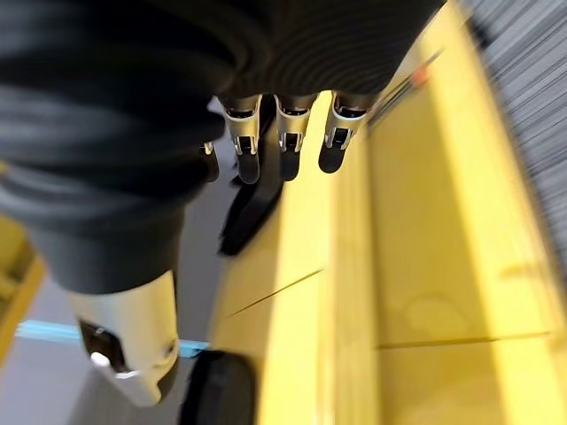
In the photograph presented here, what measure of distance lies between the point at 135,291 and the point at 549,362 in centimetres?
38.7

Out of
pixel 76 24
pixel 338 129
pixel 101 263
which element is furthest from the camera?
pixel 338 129

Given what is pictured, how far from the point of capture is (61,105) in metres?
0.045

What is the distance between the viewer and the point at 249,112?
0.484 feet

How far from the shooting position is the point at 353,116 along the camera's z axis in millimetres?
136

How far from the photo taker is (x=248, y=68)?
6.8 centimetres

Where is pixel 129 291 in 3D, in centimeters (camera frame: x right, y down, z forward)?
(-3.4, 1.6, 6.9)

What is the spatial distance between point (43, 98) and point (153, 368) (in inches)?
2.98

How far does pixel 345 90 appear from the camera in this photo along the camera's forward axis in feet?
0.303

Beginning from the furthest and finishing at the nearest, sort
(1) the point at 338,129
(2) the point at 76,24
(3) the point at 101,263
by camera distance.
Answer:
(1) the point at 338,129
(3) the point at 101,263
(2) the point at 76,24

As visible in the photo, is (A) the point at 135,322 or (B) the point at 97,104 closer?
(B) the point at 97,104

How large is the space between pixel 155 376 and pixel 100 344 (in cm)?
2.2

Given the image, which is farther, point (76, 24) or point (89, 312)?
point (89, 312)

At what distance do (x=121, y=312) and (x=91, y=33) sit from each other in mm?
60

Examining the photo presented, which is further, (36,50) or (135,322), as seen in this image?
(135,322)

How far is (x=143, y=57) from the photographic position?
0.150ft

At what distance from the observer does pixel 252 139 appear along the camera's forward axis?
179mm

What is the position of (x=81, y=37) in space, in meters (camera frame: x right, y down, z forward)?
(-0.027, -0.027, 0.040)

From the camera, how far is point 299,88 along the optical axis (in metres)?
0.087

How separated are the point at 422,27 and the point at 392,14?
1.1 cm

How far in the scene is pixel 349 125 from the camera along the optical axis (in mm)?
144

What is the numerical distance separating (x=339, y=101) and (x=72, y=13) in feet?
0.362

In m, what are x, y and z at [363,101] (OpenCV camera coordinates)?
(0.040, -0.054, 0.121)
